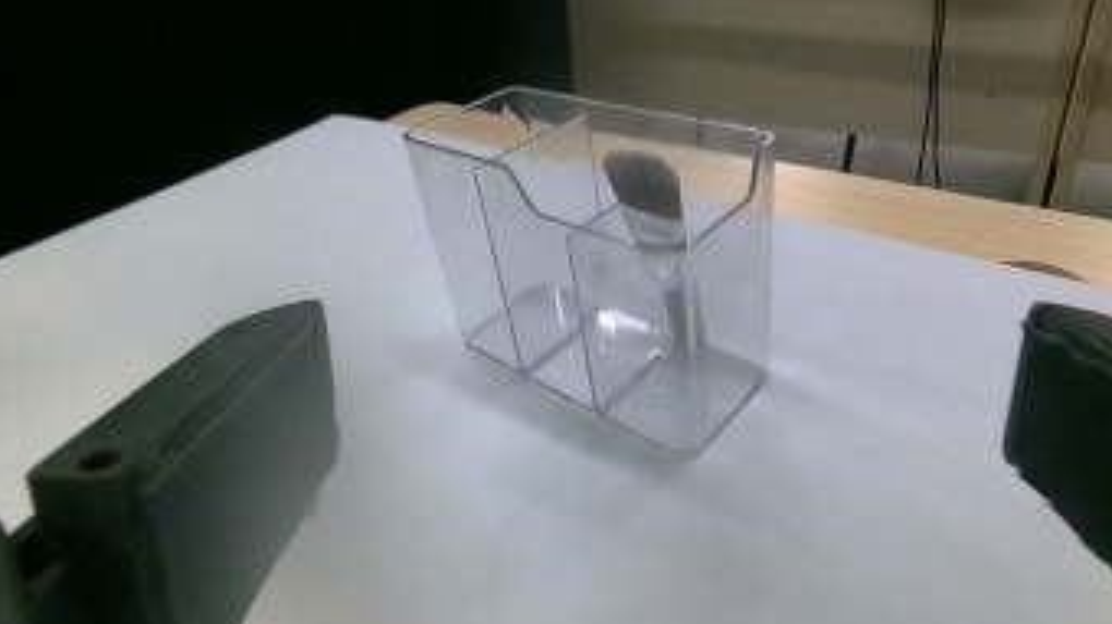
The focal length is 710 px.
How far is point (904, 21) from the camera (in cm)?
131.5
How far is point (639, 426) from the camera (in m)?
0.255
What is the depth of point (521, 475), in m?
0.251
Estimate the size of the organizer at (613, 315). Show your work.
True span ~ 11.8 cm
Opposite edges: (588, 99), (588, 406)
Span in pixels = 406 - 99 = 307 px
